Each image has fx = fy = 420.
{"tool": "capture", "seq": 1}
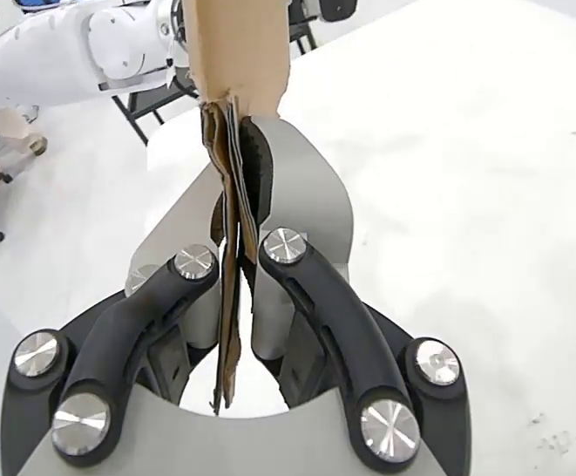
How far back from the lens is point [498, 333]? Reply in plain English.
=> From where the picture was taken, point [498, 333] is about 12.7 inches away.
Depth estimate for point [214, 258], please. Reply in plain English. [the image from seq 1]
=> The range from the camera to point [214, 258] is 3.6 inches.
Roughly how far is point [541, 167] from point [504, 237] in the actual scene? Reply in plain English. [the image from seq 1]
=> distance from point [541, 167] to point [504, 237] is roughly 3.3 inches
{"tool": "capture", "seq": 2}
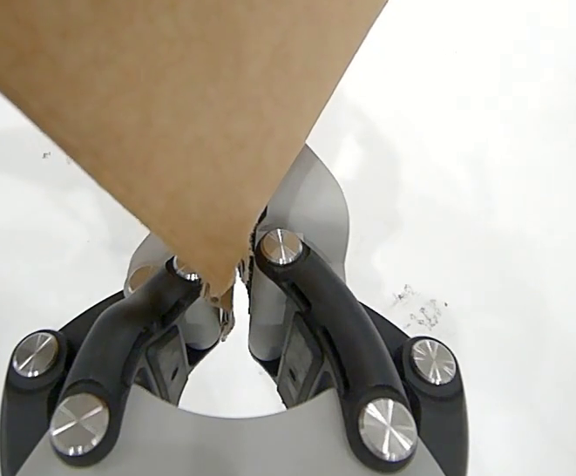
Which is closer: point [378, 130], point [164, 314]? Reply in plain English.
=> Of point [378, 130] and point [164, 314], the shallower in depth is point [164, 314].
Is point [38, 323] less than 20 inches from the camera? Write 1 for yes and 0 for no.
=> 1
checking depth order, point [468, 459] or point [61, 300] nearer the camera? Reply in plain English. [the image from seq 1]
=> Comparing point [468, 459] and point [61, 300], the smaller distance from the camera belongs to point [468, 459].
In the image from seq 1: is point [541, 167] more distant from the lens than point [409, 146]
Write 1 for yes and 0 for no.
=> 0
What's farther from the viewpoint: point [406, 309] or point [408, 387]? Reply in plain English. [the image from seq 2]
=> As for point [406, 309] and point [408, 387], the farther away is point [406, 309].
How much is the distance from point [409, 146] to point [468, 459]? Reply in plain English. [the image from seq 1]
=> Between point [409, 146] and point [468, 459], the distance is 16.6 inches.
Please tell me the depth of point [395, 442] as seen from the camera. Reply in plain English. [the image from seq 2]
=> The estimated depth of point [395, 442] from the camera is 2.6 inches.
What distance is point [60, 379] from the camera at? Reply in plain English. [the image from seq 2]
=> The depth of point [60, 379] is 3.0 inches.
